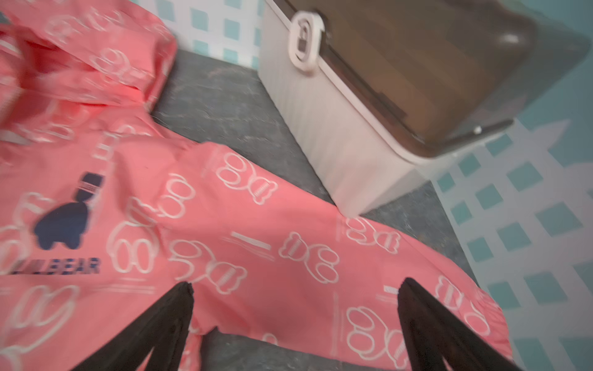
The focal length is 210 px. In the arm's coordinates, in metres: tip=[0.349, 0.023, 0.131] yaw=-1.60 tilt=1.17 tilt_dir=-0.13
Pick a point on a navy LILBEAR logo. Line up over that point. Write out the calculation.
Navy LILBEAR logo: pixel (60, 226)
Where the gripper would land: (260, 331)
Gap right in the picture ≈ -0.177 m
Gap up in the picture ≈ 0.061 m
Picture right, in the arm's axes = (cos(yaw), sin(yaw)) = (cos(-1.60), sin(-1.60)) = (-0.029, -1.000)
Picture up, in the arm's axes = (-sin(yaw), cos(yaw)) = (1.000, -0.029)
Move = gap right × picture right + gap up × picture up = -0.177 × (-0.029, -1.000) + 0.061 × (1.000, -0.029) = (0.066, 0.175) m
Goal = tip + move = (0.349, 0.023) + (0.066, 0.175) = (0.415, 0.198) m
Length of the move = √(0.066² + 0.175²) = 0.187 m
Lined up to begin with (within 0.02 m)? 0.187 ≥ 0.02, so no
